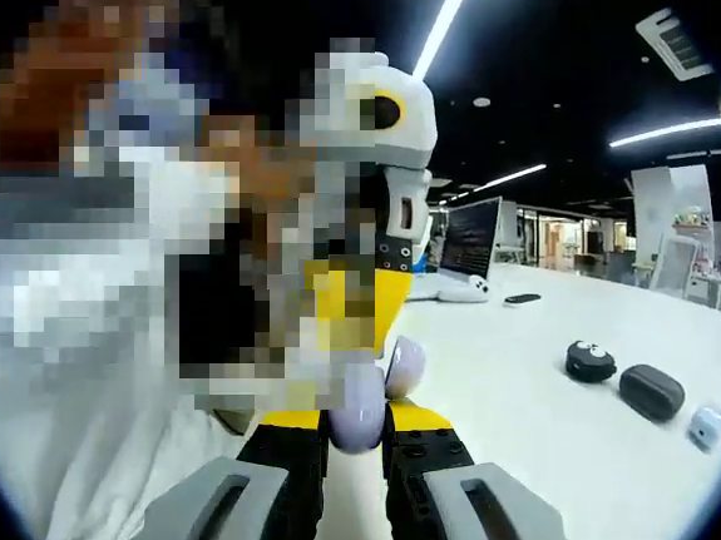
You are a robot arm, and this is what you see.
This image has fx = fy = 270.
Please determine how far apart the spot at pixel [384, 381] and the spot at pixel [379, 328] are. (in centimetres)
2.8
Please determine how far apart the spot at pixel [384, 395] and the spot at pixel [404, 327] are. (in centimetres)
34.6
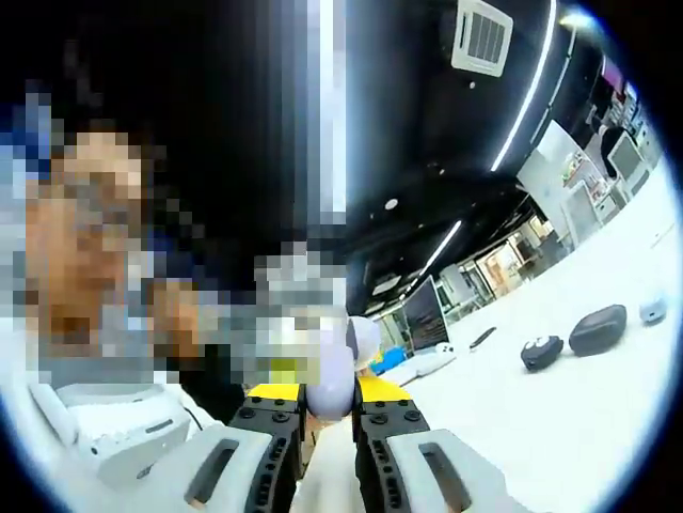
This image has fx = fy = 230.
Please determine how far apart the spot at pixel [475, 330] and the spot at pixel [385, 401] are. (in centimetres)
85.0
Please determine how far apart the spot at pixel [435, 329] and the spot at pixel [312, 359] are. (in centimetres)
69.6
